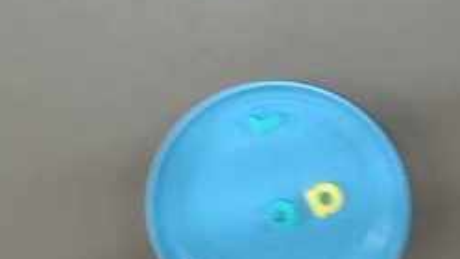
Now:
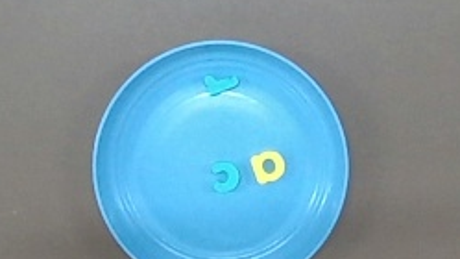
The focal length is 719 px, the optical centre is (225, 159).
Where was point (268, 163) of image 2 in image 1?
[325, 196]
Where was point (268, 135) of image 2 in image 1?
[322, 168]
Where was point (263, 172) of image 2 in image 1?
[320, 206]
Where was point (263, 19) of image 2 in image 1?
[297, 49]
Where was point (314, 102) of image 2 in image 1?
[362, 128]
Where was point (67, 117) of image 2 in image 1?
[116, 176]
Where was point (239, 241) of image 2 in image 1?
out of view
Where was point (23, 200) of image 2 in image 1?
out of view
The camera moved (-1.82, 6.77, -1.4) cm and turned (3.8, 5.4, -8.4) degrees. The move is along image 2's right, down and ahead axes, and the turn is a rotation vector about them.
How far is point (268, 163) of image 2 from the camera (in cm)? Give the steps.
Match in image 1: (325, 196)
Lens distortion: small
Corrected for the turn = (325, 196) rotated by (-3.8, -5.4, 8.4) degrees = (247, 253)
Parallax in y = 253 - 163 = 90 px
Pixels from centre = 253 - 159 = 94 px
Depth = (focal length · move down - pixels from centre · move ahead) / parallax = (719 · 6.77 - 94 · (-1.4)) / 90 = (4867.63 - (-131.6)) / 90 = 4999.23 / 90 = 55.5 cm
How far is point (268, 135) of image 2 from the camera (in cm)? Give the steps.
Match in image 1: (322, 168)
Lens distortion: small
Corrected for the turn = (322, 168) rotated by (-3.8, -5.4, 8.4) degrees = (248, 224)
Parallax in y = 224 - 135 = 89 px
Pixels from centre = 224 - 159 = 65 px
Depth = (focal length · move down - pixels from centre · move ahead) / parallax = (719 · 6.77 - 65 · (-1.4)) / 89 = (4867.63 - (-91)) / 89 = 4958.63 / 89 = 55.7 cm
